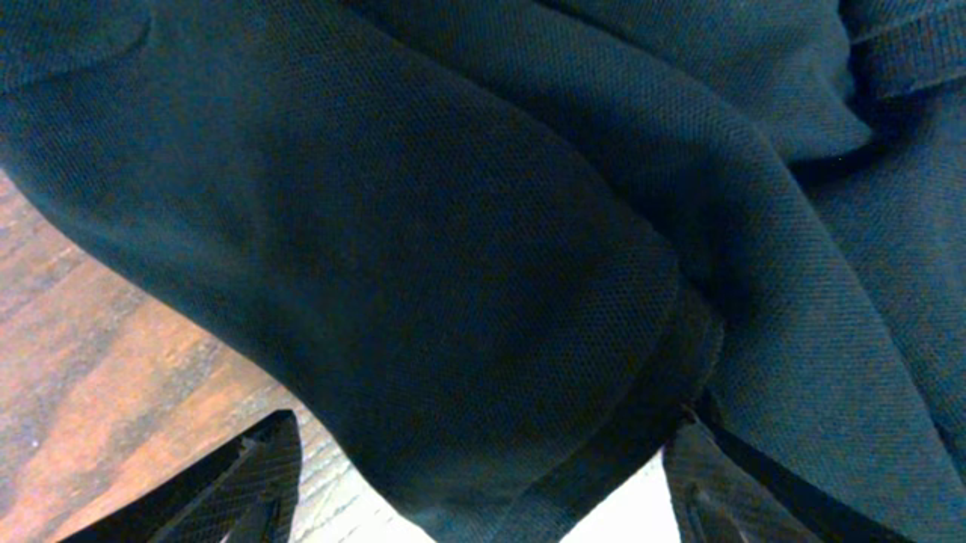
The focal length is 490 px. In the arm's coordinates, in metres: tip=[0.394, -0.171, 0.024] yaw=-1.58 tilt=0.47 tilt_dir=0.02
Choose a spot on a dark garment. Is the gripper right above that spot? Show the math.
Dark garment: at (535, 217)
Spot straight below the gripper: (477, 449)
Error right in the image ≈ 0.010 m
Error up in the image ≈ 0.043 m
Image right, in the arm's axes = (cos(yaw), sin(yaw)) = (cos(-1.58), sin(-1.58)) = (-0.009, -1.000)
Image up, in the arm's axes = (-sin(yaw), cos(yaw)) = (1.000, -0.009)
Move = error right × image right + error up × image up = 0.010 × (-0.009, -1.000) + 0.043 × (1.000, -0.009) = (0.043, -0.010) m
Goal = tip + move = (0.394, -0.171) + (0.043, -0.010) = (0.437, -0.181) m
Distance to move = √(0.043² + (-0.010)²) = 0.044 m
Lined up (within 0.02 m)? 0.044 ≥ 0.02, so no
